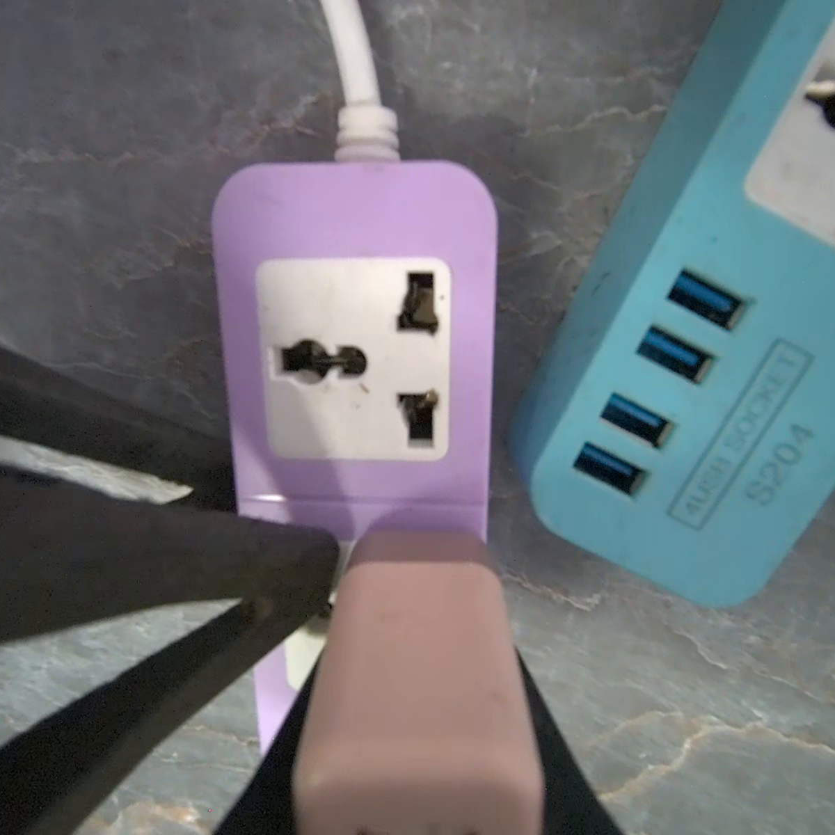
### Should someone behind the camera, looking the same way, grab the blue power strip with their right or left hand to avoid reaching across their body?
right

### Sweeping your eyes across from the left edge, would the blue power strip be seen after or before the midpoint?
after

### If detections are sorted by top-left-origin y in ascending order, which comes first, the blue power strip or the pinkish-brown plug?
the blue power strip

